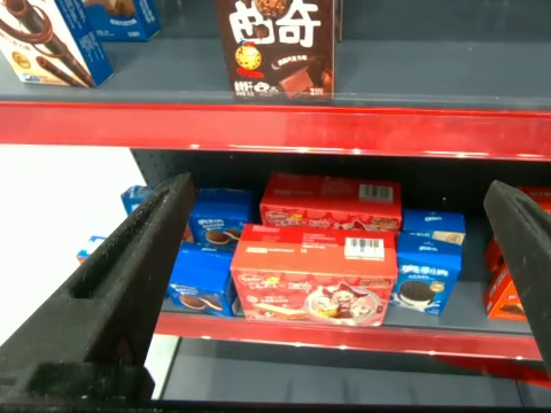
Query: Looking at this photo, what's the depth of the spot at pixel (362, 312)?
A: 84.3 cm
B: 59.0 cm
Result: B
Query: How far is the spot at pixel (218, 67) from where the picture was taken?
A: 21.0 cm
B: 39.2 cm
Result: B
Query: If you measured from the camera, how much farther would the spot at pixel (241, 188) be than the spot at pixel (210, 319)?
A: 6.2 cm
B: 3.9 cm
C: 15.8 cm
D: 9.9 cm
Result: C
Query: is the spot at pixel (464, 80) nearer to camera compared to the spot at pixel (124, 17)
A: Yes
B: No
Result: A
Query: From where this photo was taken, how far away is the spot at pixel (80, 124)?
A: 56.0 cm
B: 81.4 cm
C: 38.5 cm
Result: C
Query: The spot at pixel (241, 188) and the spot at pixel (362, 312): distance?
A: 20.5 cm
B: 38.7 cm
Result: B
